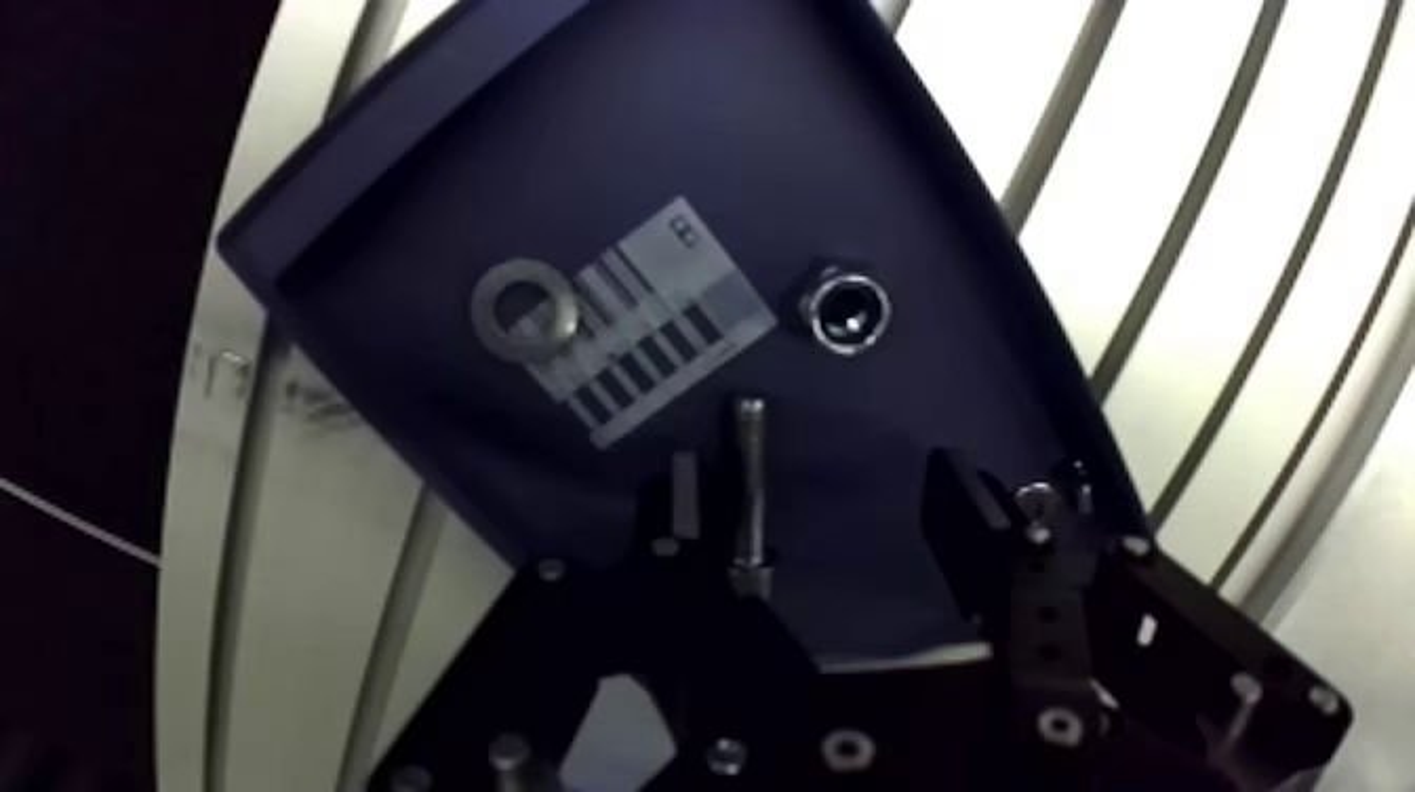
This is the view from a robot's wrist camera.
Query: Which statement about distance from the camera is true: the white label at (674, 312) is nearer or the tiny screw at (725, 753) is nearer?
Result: the tiny screw is nearer
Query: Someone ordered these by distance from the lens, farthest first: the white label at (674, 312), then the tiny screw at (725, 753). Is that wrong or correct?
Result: correct
